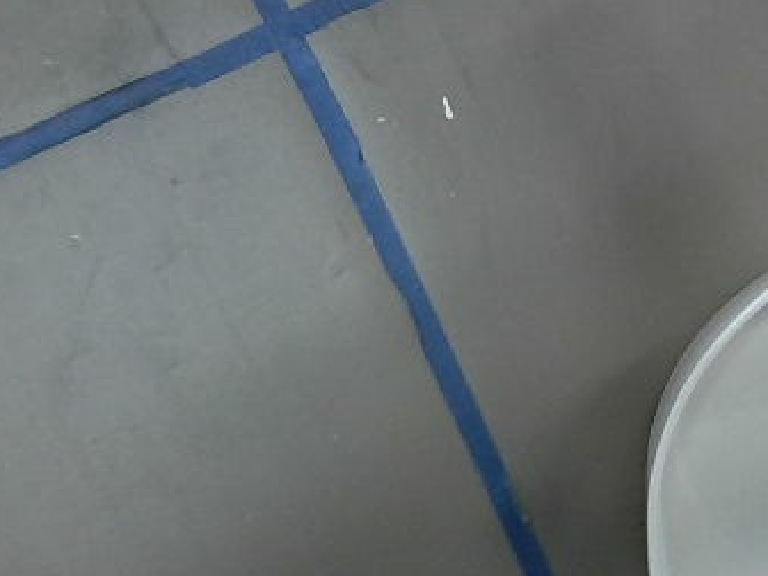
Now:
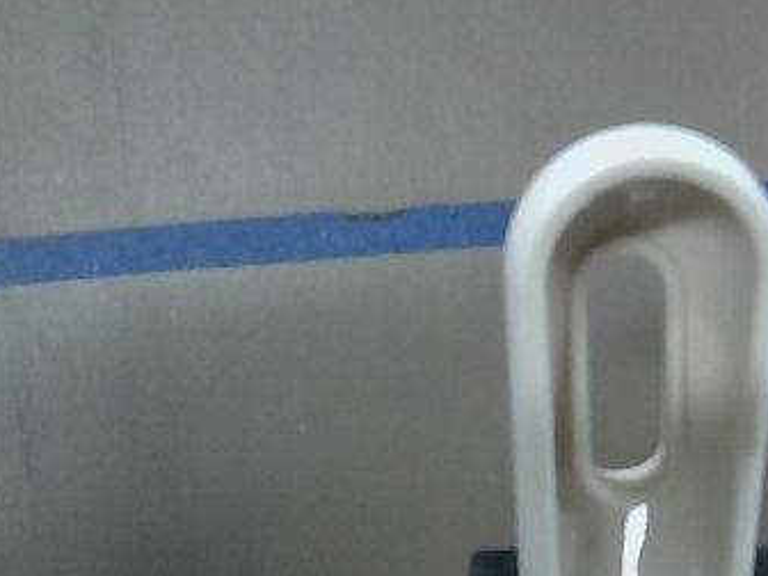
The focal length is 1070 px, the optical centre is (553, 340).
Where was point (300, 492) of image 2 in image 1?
[628, 49]
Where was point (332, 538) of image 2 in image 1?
[655, 71]
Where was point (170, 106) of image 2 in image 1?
out of view
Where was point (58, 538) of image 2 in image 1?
[499, 121]
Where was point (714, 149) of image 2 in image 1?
out of view
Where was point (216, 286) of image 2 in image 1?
out of view
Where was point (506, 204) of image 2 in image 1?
out of view
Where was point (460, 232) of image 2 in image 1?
out of view
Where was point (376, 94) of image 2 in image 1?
out of view
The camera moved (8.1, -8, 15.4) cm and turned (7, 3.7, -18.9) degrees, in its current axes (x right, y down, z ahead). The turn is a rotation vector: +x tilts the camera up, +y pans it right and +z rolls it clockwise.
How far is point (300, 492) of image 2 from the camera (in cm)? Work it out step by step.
In image 1: (628, 49)
Lens distortion: small
Corrected for the turn = (628, 49) rotated by (-7, -3.7, 18.9) degrees = (626, 212)
Shift in x = 626 − 300 = 326 px
Pixels from centre = 626 − 553 = 73 px
Depth = (focal length × move right − pixels from centre × move ahead) / shift = (1070 × 8.1 − 73 × 15.4) / 326 = (8667 − 1124.2) / 326 = 7542.8 / 326 = 23.1 cm
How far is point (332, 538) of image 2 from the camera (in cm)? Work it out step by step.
In image 1: (655, 71)
Lens distortion: small
Corrected for the turn = (655, 71) rotated by (-7, -3.7, 18.9) degrees = (644, 240)
Shift in x = 644 − 332 = 312 px
Pixels from centre = 644 − 553 = 91 px
Depth = (focal length × move right − pixels from centre × move ahead) / shift = (1070 × 8.1 − 91 × 15.4) / 312 = (8667 − 1401.4) / 312 = 7265.6 / 312 = 23.3 cm
